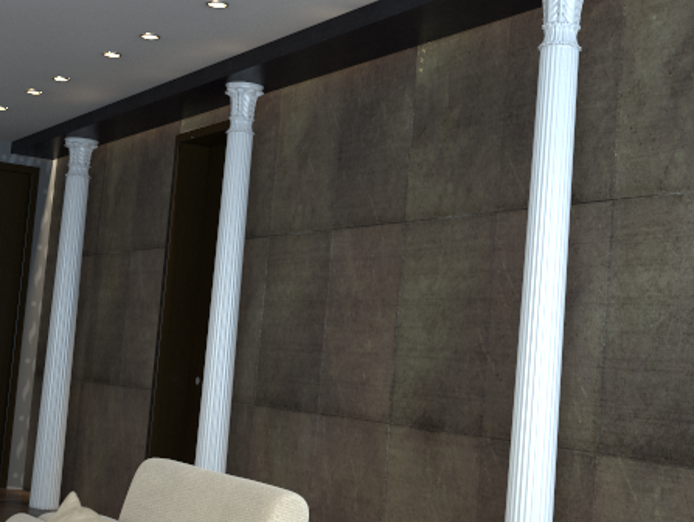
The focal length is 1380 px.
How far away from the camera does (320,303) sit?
7.61m

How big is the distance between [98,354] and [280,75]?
3.54 meters

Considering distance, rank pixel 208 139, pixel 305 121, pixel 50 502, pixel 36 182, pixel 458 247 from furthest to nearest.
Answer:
1. pixel 36 182
2. pixel 50 502
3. pixel 208 139
4. pixel 305 121
5. pixel 458 247

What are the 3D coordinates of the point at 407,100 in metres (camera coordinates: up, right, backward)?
(0.82, 0.30, -7.08)

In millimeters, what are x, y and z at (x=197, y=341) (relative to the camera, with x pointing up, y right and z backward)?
(-555, -1035, -9530)

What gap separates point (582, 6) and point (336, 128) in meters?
2.06

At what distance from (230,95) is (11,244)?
4345 mm

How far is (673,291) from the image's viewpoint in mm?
5317

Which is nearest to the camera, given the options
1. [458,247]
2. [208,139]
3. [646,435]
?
[646,435]

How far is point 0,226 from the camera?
38.9 feet

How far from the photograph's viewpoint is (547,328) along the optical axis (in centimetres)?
552

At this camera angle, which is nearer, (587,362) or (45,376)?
(587,362)

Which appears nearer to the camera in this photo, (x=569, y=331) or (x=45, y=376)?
(x=569, y=331)

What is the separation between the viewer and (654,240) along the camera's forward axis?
17.8ft

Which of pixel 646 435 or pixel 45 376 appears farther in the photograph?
pixel 45 376

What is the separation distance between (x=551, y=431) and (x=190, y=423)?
4.42m

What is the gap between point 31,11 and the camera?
23.7 ft

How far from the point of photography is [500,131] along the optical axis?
20.9ft

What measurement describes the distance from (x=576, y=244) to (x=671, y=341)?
2.25 feet

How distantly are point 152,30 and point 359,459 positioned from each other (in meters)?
2.56

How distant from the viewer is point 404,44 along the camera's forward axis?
22.9 ft

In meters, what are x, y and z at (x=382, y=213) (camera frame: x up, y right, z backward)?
(0.25, 0.18, -7.16)

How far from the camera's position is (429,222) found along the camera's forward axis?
22.2ft
